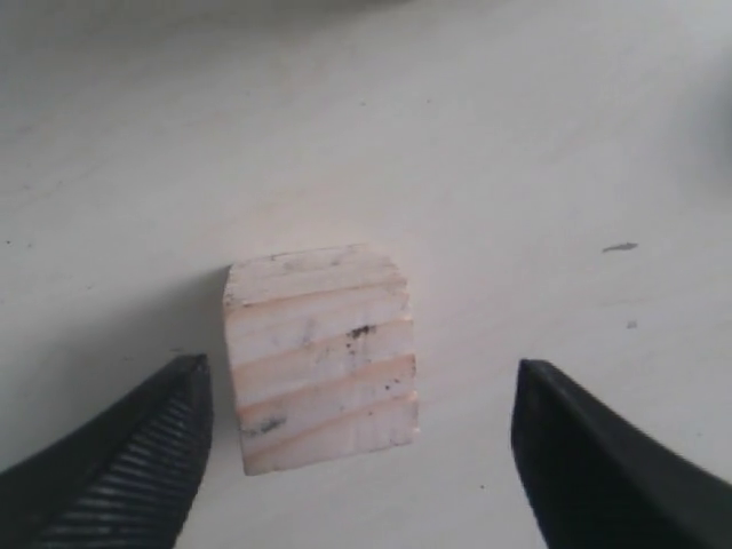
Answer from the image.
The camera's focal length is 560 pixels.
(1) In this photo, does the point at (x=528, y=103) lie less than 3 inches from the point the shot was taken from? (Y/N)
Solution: N
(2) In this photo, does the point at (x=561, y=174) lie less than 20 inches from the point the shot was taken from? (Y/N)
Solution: Y
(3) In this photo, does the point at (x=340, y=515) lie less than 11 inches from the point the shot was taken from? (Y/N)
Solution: Y
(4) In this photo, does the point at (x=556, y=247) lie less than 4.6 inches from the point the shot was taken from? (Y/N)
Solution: N
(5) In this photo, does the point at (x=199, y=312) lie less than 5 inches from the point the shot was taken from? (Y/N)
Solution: N
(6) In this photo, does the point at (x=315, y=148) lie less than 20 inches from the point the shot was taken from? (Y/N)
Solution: Y
